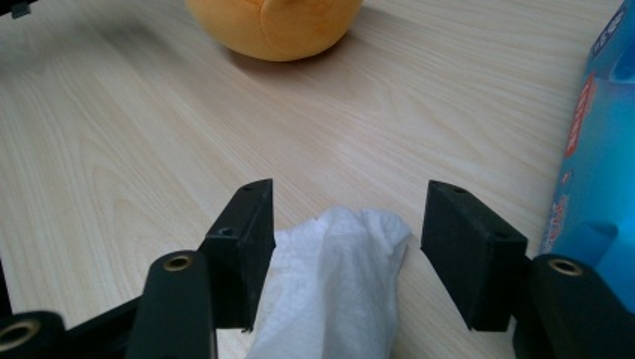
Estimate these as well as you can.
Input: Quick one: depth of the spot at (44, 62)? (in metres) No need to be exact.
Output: 0.34 metres
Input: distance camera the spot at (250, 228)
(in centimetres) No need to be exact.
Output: 7 centimetres
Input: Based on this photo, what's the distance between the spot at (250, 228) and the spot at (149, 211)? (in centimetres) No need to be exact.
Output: 15 centimetres
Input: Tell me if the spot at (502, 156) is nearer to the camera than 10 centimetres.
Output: no
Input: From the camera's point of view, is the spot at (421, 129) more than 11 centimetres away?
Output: yes
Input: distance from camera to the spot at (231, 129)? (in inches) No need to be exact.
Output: 9 inches
